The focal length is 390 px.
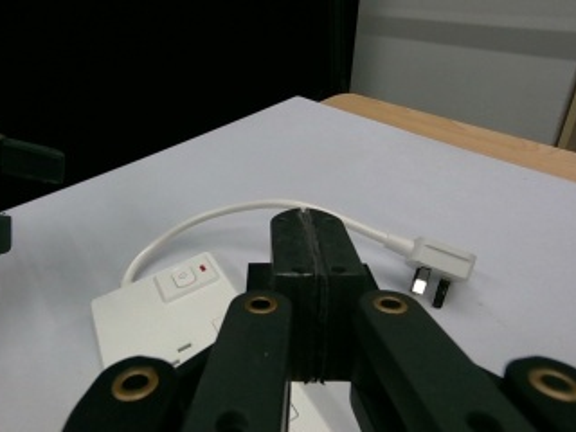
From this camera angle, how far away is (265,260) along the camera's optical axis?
0.299 metres

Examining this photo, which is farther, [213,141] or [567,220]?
[213,141]

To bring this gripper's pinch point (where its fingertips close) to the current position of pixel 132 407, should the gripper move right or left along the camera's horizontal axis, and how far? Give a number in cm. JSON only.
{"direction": "left", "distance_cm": 2.4}

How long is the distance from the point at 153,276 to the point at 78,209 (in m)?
0.178

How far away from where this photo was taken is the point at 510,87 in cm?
127.9

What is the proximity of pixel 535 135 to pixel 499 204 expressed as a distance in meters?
1.186

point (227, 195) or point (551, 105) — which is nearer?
point (227, 195)

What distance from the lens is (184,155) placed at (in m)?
0.457

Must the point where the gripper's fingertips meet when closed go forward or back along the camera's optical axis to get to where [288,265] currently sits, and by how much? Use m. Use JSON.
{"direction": "back", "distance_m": 0.034}

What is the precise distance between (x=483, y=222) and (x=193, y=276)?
0.223 m

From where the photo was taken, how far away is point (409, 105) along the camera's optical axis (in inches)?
60.84

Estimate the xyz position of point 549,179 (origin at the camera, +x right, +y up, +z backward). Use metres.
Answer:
(0.225, 0.032, -0.346)

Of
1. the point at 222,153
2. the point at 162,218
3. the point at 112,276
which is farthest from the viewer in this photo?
the point at 222,153

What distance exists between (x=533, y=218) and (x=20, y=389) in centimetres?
37.0

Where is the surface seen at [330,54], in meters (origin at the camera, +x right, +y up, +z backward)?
(0.146, 0.563, -1.372)

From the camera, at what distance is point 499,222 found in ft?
1.010

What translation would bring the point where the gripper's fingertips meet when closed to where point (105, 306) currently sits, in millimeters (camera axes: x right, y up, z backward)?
(-119, -51, -129)

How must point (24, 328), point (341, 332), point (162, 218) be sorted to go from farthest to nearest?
point (162, 218)
point (24, 328)
point (341, 332)

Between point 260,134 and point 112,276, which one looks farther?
point 260,134

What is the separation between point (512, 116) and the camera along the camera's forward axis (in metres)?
1.315

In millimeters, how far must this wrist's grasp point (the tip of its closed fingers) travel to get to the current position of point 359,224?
157

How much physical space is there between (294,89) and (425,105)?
0.532 metres

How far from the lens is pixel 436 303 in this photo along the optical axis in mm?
246

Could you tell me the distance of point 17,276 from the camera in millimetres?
307

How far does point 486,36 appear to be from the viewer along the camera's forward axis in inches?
49.60

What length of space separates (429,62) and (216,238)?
1.356 metres

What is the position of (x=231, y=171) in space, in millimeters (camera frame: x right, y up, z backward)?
(-61, 47, -413)
